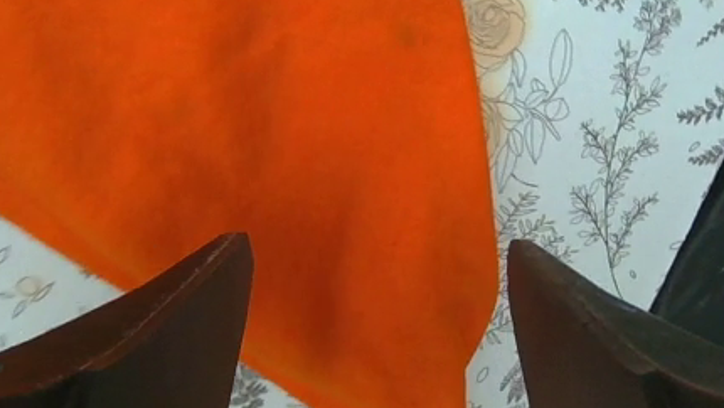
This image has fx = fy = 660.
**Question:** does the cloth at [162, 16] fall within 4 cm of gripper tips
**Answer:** no

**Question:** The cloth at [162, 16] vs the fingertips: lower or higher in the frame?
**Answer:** higher

